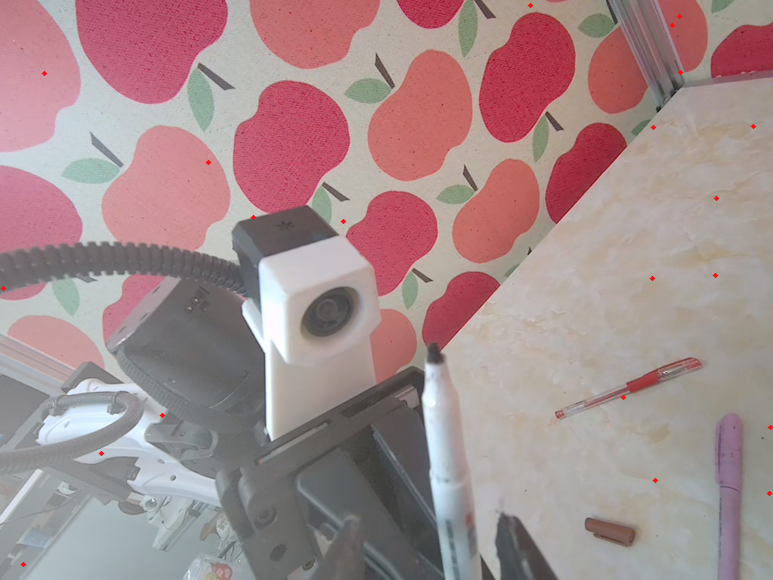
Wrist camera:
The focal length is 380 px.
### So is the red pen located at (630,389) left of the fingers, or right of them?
right

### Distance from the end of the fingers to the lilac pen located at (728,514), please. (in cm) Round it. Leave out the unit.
31

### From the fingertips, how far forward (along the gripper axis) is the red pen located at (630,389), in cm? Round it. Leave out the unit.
26

